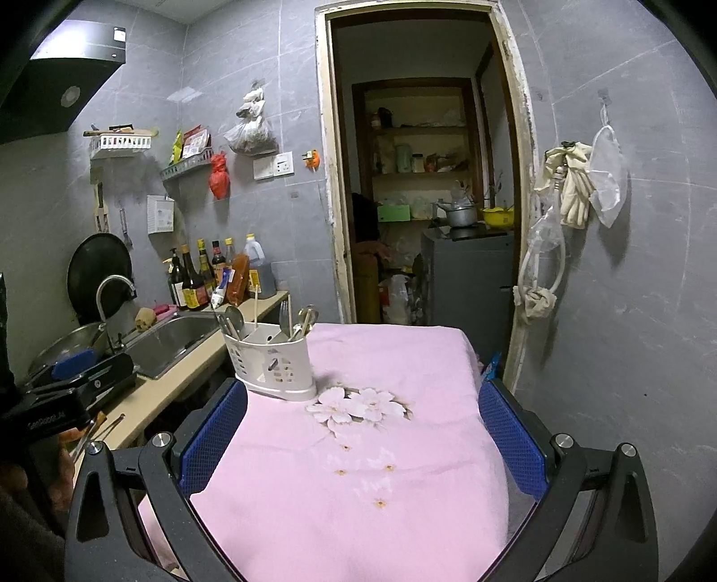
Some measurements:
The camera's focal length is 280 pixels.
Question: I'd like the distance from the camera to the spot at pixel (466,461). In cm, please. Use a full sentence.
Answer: Relative to the camera, the spot at pixel (466,461) sits at a depth of 31.9 cm.

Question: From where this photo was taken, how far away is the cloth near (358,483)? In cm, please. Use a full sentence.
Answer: In this image, the depth of the cloth near (358,483) is roughly 30.7 cm.

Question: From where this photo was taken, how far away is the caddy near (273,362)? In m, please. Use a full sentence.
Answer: The caddy near (273,362) has a depth from the camera of 0.460 m.

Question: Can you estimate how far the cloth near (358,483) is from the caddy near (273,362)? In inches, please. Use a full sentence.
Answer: Going straight from the caddy near (273,362) to the cloth near (358,483) covers 10.0 in.

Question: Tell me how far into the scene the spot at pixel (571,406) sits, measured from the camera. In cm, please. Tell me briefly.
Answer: The depth of the spot at pixel (571,406) is 66.7 cm.

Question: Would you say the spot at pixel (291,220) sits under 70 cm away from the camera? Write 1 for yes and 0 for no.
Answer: 0

